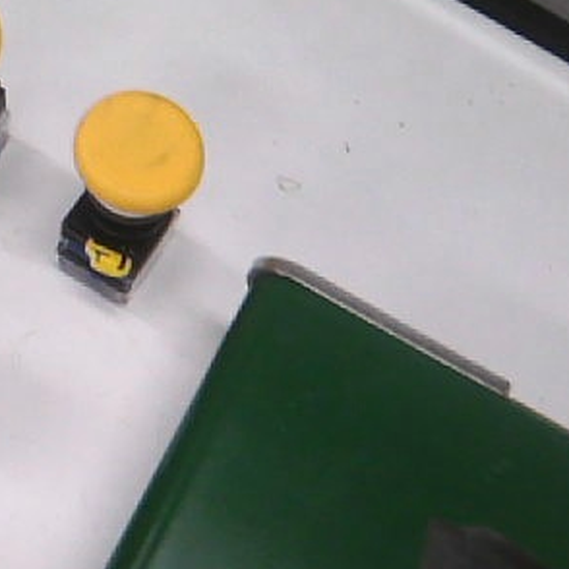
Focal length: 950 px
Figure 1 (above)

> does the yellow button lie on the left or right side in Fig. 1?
left
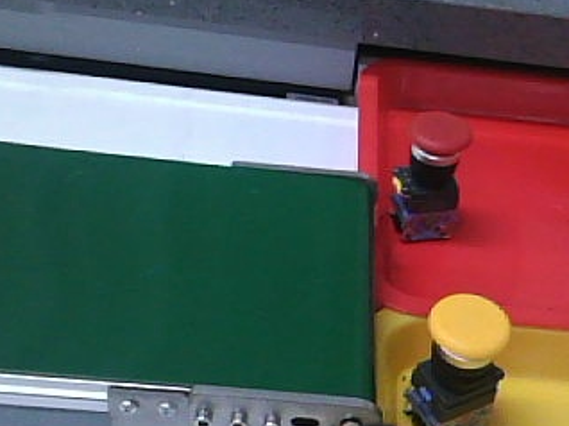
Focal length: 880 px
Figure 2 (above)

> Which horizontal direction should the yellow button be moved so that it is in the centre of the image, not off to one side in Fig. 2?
left
